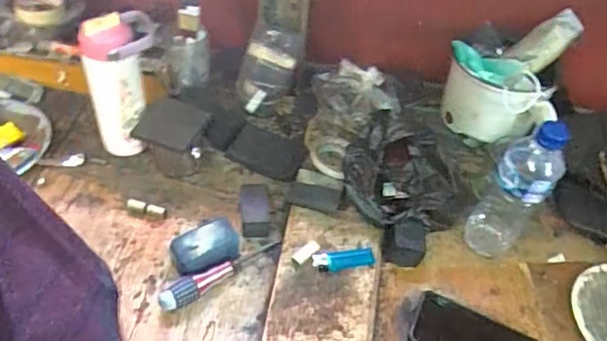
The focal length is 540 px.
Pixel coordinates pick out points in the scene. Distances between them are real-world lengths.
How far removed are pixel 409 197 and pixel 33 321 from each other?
1.851ft

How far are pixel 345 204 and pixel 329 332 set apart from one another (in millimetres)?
181

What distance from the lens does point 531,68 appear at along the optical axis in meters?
0.849

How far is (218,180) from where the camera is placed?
2.632 feet

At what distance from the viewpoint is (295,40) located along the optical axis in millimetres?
828

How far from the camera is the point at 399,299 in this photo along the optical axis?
706mm

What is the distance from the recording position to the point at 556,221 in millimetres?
824

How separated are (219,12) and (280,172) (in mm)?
301

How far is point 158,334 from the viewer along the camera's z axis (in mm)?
643

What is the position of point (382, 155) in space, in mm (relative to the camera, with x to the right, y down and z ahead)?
(113, -21, 774)

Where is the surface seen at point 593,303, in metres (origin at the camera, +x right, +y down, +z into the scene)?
(0.380, 0.174, 0.729)

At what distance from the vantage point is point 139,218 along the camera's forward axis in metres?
0.746

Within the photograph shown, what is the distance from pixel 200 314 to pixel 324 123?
1.162 feet

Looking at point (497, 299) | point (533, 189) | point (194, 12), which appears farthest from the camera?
point (194, 12)

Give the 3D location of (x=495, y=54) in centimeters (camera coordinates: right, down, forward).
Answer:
(31.1, -18.8, 88.7)

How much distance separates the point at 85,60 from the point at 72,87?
0.737 ft

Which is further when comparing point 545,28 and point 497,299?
point 545,28

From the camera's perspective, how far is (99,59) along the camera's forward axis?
27.21 inches

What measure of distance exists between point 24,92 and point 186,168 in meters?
0.327

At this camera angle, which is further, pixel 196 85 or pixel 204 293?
pixel 196 85

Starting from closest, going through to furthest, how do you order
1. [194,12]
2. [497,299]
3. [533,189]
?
1. [533,189]
2. [497,299]
3. [194,12]

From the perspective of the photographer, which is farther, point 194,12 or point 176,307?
point 194,12

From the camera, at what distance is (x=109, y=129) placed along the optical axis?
77.6 centimetres
